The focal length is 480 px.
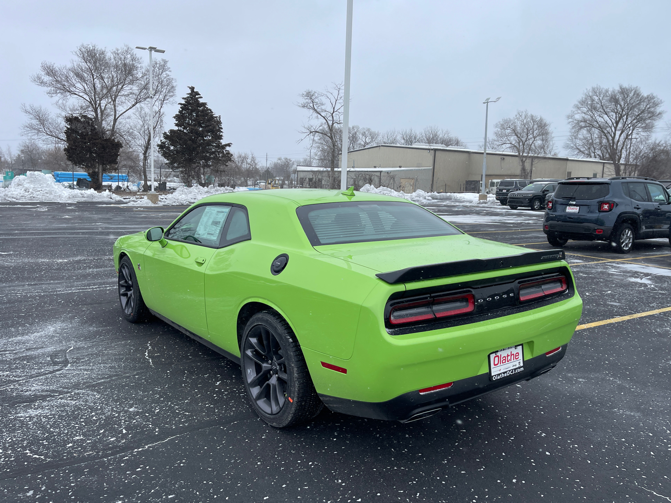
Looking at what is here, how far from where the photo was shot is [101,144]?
37.8 metres

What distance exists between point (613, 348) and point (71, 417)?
4.57 m

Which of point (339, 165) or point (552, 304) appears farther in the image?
point (339, 165)

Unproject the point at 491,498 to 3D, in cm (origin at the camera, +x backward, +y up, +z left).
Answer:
(-236, -120, -76)

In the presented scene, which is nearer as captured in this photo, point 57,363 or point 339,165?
point 57,363

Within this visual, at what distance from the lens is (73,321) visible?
509 cm

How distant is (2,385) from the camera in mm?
3533

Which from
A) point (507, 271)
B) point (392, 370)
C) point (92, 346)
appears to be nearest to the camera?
point (392, 370)

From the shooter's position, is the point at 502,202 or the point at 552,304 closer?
the point at 552,304

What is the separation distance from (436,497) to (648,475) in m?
1.19

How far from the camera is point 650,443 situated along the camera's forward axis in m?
2.91

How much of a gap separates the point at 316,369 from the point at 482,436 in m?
1.16

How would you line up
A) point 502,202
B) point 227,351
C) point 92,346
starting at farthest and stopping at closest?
point 502,202 > point 92,346 > point 227,351

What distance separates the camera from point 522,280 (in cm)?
287

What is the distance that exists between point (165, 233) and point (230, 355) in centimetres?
159

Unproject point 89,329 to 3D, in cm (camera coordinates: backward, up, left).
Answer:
(-484, -78, 246)

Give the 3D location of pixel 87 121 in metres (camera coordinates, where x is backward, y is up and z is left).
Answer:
(-38.25, 10.31, 19.66)

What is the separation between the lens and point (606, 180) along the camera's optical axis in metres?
10.6

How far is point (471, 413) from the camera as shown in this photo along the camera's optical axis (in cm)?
327

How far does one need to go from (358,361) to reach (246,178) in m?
72.8

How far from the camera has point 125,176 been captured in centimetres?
6292

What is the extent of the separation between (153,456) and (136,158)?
216 ft

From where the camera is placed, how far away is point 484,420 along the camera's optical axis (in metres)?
3.17
